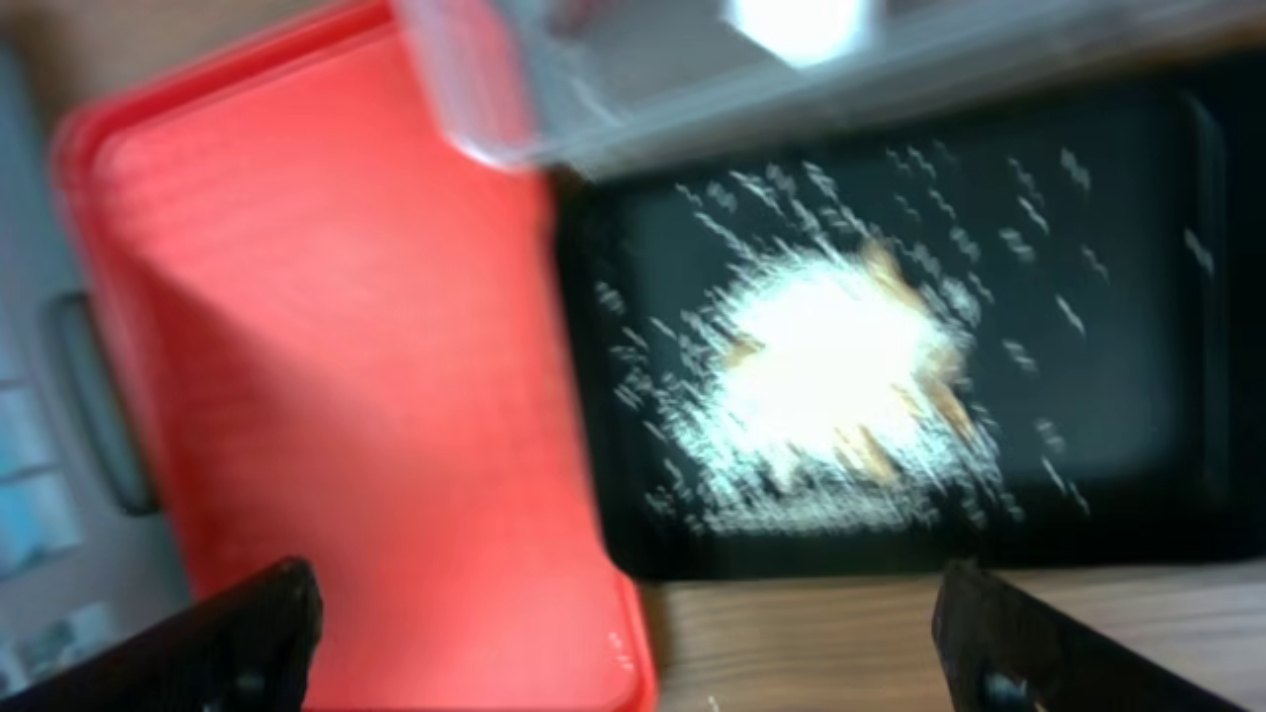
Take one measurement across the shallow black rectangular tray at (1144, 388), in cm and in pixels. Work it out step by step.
Real size ≈ 26.5 cm
Edges: (585, 415), (1248, 305)
Apparent size = √((1248 − 585)² + (415 − 305)²) = 672 px
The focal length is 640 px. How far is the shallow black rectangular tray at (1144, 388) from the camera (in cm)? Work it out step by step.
Depth = focal length × real size / apparent size = 640 × 26.5 / 672 = 25.2 cm
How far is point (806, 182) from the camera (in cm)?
27.8
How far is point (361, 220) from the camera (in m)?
0.342
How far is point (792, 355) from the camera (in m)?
0.292
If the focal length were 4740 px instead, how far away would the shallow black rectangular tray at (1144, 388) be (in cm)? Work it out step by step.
Depth = focal length × real size / apparent size = 4740 × 26.5 / 672 = 186.9 cm
